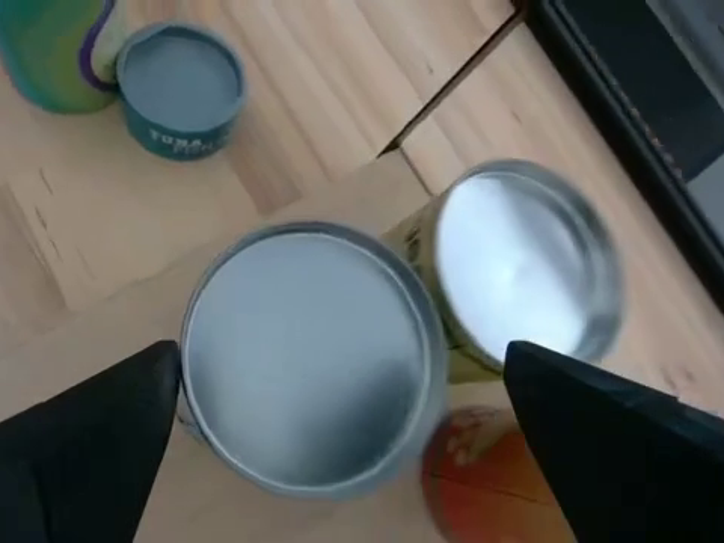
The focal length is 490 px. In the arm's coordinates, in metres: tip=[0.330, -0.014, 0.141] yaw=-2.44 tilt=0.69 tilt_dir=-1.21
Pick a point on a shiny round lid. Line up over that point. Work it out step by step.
Shiny round lid: at (315, 362)
Going straight down, the gripper lands at: (333, 363)
Error right in the picture ~ -0.004 m
Error up in the picture ~ 0.001 m
Picture right, in the arm's axes = (cos(yaw), sin(yaw)) = (cos(-2.44), sin(-2.44)) = (-0.764, -0.645)
Picture up, in the arm's axes = (-sin(yaw), cos(yaw)) = (0.645, -0.764)
Move = error right * picture right + error up * picture up = -0.004 * (-0.764, -0.645) + 0.001 * (0.645, -0.764) = (0.004, 0.002) m
New position = tip + move = (0.330, -0.014) + (0.004, 0.002) = (0.334, -0.012) m
Length of the move = sqrt(0.004**2 + 0.002**2) = 0.004 m
Lined up before moving (within 0.02 m)? 0.004 < 0.02, so yes
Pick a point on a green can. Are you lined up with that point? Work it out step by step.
Green can: at (58, 36)
Going straight down, the gripper lands at: (333, 363)
Error right in the picture ~ -0.096 m
Error up in the picture ~ 0.143 m
Picture right, in the arm's axes = (cos(yaw), sin(yaw)) = (cos(-2.44), sin(-2.44)) = (-0.764, -0.645)
Picture up, in the arm's axes = (-sin(yaw), cos(yaw)) = (0.645, -0.764)
Move = error right * picture right + error up * picture up = -0.096 * (-0.764, -0.645) + 0.143 * (0.645, -0.764) = (0.166, -0.047) m
New position = tip + move = (0.330, -0.014) + (0.166, -0.047) = (0.496, -0.061) m
Length of the move = sqrt(0.166**2 + (-0.047)**2) = 0.173 m
Lined up (within 0.02 m)? 0.173 >= 0.02, so no
